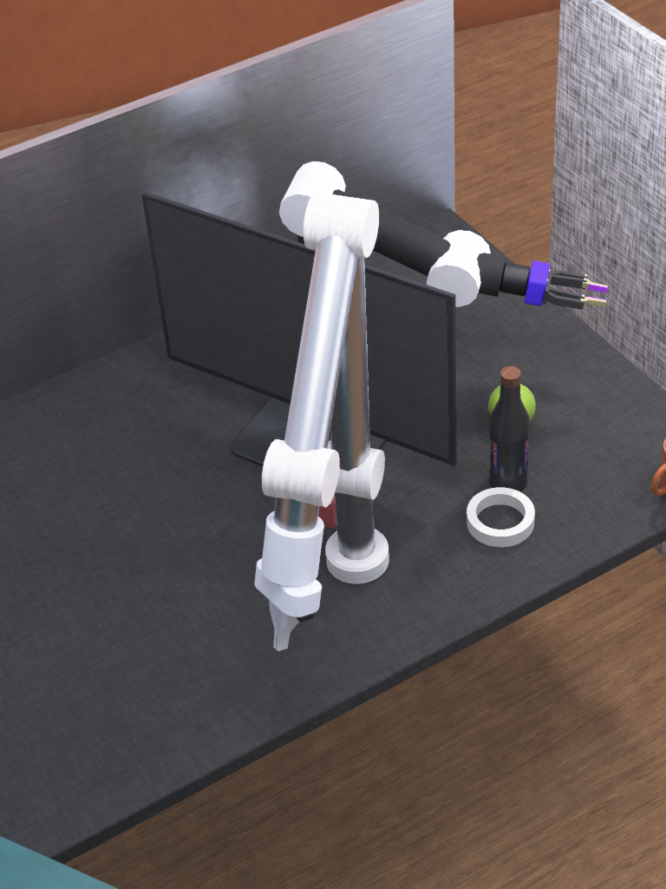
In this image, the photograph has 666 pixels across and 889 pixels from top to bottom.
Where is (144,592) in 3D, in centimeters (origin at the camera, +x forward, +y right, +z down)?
(256.6, -28.5, 22.4)

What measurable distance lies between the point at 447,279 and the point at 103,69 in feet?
8.145

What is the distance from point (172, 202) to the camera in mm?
2581

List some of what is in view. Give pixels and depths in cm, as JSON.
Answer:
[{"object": "monitor", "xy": [258, 319], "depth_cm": 264.3}]

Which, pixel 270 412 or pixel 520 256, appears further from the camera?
pixel 520 256

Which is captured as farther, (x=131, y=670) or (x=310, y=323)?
(x=131, y=670)

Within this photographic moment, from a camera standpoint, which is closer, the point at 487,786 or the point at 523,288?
the point at 523,288

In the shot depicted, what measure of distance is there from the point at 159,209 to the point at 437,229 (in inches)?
28.97

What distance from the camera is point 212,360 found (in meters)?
2.773

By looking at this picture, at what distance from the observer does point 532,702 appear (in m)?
3.339

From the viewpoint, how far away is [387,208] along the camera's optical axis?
3.131m

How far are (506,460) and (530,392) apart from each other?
180 mm

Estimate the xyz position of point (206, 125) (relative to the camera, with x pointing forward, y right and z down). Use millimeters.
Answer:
(2793, -208, -525)

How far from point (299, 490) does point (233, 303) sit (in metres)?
0.627

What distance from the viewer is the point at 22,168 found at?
2.649 m

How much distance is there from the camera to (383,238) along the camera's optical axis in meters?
2.694

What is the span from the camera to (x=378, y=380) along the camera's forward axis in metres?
2.582

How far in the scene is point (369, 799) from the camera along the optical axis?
3.199 metres
